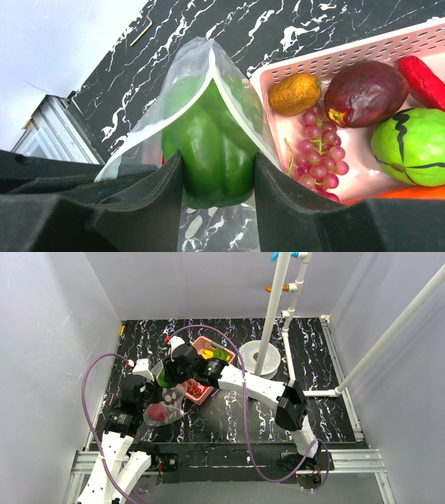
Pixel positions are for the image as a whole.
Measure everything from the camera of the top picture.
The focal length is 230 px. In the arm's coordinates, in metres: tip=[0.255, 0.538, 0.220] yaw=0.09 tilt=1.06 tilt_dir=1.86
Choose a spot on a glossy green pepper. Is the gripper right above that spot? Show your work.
Glossy green pepper: at (210, 132)
Spot straight below the gripper: (219, 157)
Offset right in the picture ≈ 0.002 m
Offset up in the picture ≈ 0.014 m
Picture right, in the arm's axes = (cos(yaw), sin(yaw)) = (cos(0.09), sin(0.09)) = (0.996, 0.090)
Picture up, in the arm's axes = (-sin(yaw), cos(yaw)) = (-0.090, 0.996)
Move = offset right * picture right + offset up * picture up = 0.002 * (0.996, 0.090) + 0.014 * (-0.090, 0.996) = (0.001, 0.014) m
Goal = tip + move = (0.255, 0.538) + (0.001, 0.014) = (0.256, 0.552) m
Length of the move = sqrt(0.001^2 + 0.014^2) = 0.014 m
Lined up (within 0.02 m)? 0.014 < 0.02, so yes
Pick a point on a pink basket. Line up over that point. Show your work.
Pink basket: at (335, 58)
Spot straight below the gripper: (219, 157)
Offset right in the picture ≈ 0.095 m
Offset up in the picture ≈ 0.112 m
Picture right, in the arm's axes = (cos(yaw), sin(yaw)) = (cos(0.09), sin(0.09)) = (0.996, 0.090)
Picture up, in the arm's axes = (-sin(yaw), cos(yaw)) = (-0.090, 0.996)
Move = offset right * picture right + offset up * picture up = 0.095 * (0.996, 0.090) + 0.112 * (-0.090, 0.996) = (0.085, 0.120) m
Goal = tip + move = (0.255, 0.538) + (0.085, 0.120) = (0.340, 0.658) m
Length of the move = sqrt(0.085^2 + 0.120^2) = 0.147 m
Lined up to begin with (within 0.02 m)? 0.147 >= 0.02, so no
